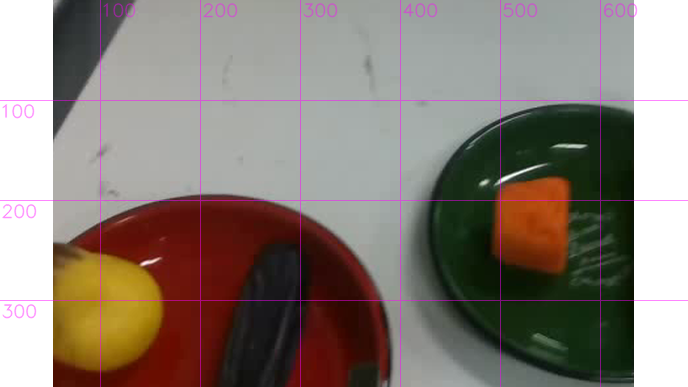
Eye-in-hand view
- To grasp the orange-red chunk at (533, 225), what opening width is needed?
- 46 millimetres, roughly.
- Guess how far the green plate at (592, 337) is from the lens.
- The camera is 505 millimetres from the green plate at (592, 337).
